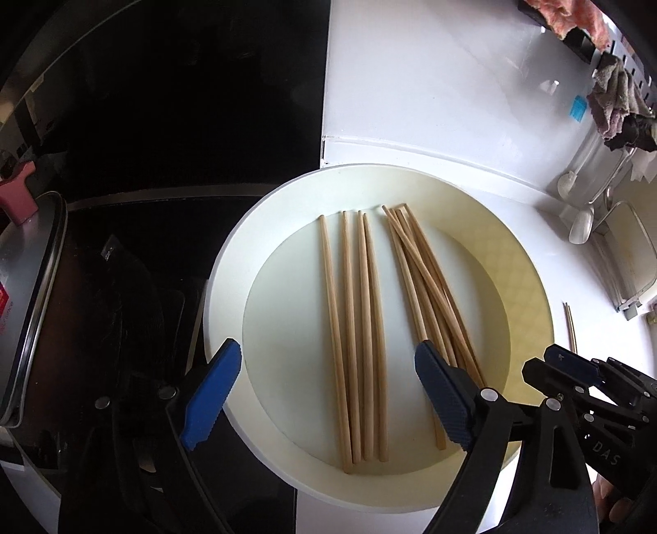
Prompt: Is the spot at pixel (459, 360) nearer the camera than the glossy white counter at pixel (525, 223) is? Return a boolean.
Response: True

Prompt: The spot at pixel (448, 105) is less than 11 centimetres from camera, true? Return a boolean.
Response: False

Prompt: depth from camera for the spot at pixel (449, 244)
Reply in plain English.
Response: From where the picture was taken, the spot at pixel (449, 244) is about 25.9 centimetres away.

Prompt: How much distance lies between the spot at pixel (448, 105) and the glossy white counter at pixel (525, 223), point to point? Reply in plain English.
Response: Measured point to point, the spot at pixel (448, 105) and the glossy white counter at pixel (525, 223) are 24.4 centimetres apart.

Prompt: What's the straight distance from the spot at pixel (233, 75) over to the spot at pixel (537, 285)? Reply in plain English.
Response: The real-world distance between the spot at pixel (233, 75) and the spot at pixel (537, 285) is approximately 35.7 centimetres.

